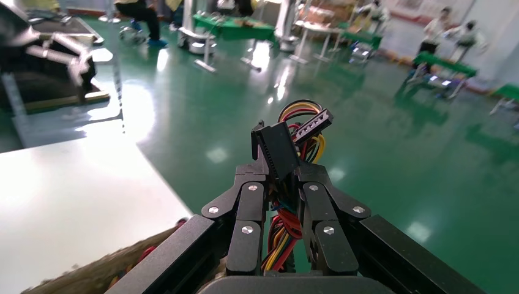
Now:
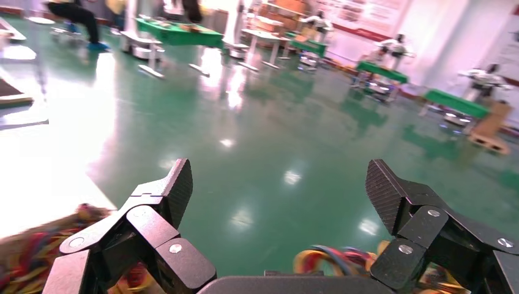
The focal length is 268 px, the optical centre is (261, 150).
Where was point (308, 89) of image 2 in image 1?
[358, 82]
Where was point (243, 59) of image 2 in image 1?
[293, 52]
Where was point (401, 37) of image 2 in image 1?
[471, 24]
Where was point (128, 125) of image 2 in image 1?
[184, 119]
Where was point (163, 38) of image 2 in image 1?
[217, 33]
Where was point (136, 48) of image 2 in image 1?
[192, 43]
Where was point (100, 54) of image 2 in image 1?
[160, 50]
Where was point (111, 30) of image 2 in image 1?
[170, 26]
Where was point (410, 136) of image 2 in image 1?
[476, 137]
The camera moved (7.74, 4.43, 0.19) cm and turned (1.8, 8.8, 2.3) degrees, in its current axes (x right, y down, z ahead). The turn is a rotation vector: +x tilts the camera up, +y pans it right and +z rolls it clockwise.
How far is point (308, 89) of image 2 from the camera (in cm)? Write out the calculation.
Match in image 1: (358, 82)
Lens distortion: small
Corrected for the turn = (358, 82) rotated by (-1.8, -8.8, -2.3) degrees = (311, 91)
Parallax in x = 311 - 308 = 3 px, too small to triangulate
Depth ≈ 457.3 cm
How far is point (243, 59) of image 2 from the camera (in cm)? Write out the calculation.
Match in image 1: (293, 52)
Lens distortion: small
Corrected for the turn = (293, 52) rotated by (-1.8, -8.8, -2.3) degrees = (248, 62)
Parallax in x = 248 - 243 = 5 px, too small to triangulate
Depth ≈ 536.4 cm
